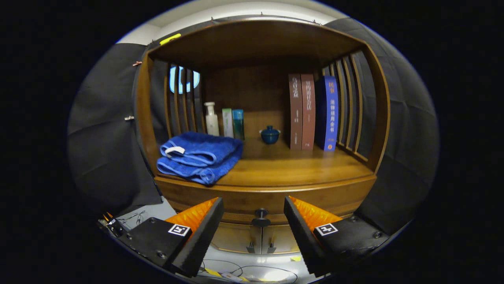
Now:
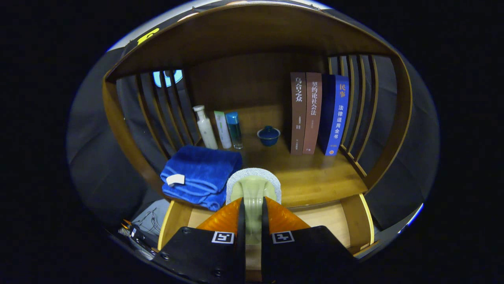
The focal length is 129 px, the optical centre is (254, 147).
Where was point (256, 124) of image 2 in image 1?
[259, 128]
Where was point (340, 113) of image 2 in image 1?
[332, 107]
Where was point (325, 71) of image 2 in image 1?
[319, 78]
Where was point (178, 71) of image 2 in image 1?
[197, 74]
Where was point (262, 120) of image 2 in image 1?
[264, 124]
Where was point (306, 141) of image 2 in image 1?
[304, 135]
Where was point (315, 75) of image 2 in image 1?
[308, 76]
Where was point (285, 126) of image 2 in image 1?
[285, 129]
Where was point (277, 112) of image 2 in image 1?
[278, 117]
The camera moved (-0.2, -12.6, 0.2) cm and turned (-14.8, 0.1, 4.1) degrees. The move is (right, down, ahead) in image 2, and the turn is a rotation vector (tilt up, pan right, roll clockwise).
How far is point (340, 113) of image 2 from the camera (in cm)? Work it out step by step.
In image 1: (332, 107)
Lens distortion: too large to triangulate
Depth by eye ≈ 26.1 cm
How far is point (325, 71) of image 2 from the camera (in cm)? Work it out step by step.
In image 1: (319, 78)
Lens distortion: too large to triangulate
Depth by eye ≈ 33.6 cm
